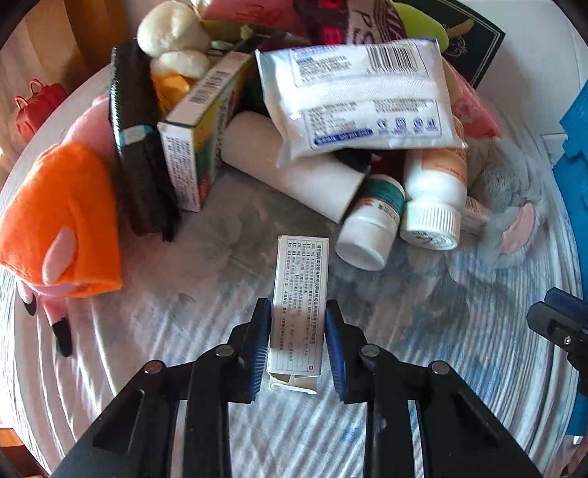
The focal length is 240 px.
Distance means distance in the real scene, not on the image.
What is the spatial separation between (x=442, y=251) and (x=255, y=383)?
0.151m

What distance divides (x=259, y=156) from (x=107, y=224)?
112mm

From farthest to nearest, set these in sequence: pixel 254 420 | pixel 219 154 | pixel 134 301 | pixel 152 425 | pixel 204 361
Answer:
pixel 219 154
pixel 134 301
pixel 254 420
pixel 204 361
pixel 152 425

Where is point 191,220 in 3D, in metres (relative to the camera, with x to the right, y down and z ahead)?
(-0.069, -0.013, 0.148)

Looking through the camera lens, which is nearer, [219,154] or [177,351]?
[177,351]

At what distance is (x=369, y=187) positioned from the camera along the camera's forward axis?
0.476ft

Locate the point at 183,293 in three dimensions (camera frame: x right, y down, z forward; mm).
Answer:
(-66, 32, 129)

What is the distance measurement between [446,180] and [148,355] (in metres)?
0.218

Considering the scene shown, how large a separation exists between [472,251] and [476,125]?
18.1 cm

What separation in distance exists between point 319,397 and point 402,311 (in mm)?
72

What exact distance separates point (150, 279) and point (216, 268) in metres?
0.046

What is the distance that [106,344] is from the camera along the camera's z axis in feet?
0.351

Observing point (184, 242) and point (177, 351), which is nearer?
point (177, 351)

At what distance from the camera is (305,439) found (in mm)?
97

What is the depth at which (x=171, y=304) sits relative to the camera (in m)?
0.125

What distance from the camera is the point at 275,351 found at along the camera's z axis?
104 mm

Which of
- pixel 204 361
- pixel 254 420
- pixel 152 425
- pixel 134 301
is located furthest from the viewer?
pixel 134 301

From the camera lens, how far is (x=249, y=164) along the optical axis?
15.4cm

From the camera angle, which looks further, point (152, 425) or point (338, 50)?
point (338, 50)

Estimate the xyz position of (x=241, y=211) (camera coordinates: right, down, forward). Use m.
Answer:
(-0.034, -0.018, 0.152)

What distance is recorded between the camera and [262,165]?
15.1 centimetres

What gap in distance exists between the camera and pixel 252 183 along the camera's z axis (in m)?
0.162

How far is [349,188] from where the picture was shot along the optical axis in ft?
0.449
